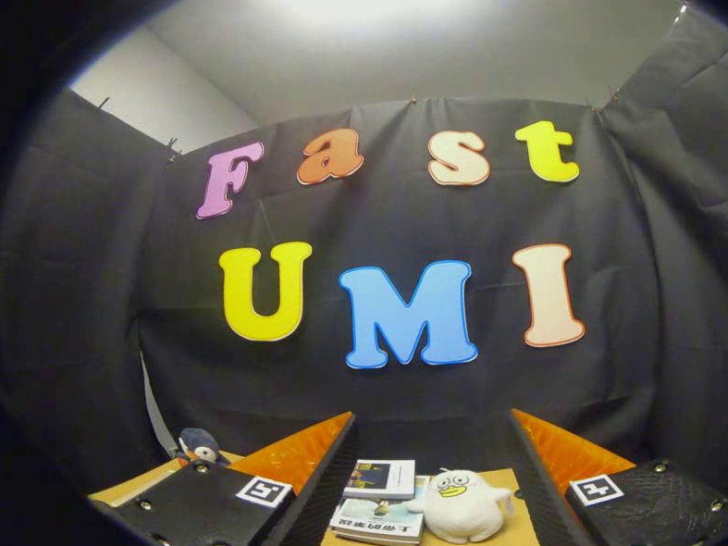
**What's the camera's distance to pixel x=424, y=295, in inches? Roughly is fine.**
31 inches

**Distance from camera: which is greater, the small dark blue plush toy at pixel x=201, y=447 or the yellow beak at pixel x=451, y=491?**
the small dark blue plush toy

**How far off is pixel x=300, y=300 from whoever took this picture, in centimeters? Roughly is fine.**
90 centimeters

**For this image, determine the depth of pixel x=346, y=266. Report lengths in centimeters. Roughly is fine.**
88 centimeters

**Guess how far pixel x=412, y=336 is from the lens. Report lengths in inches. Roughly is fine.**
31 inches

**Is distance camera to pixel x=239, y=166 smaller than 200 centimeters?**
yep

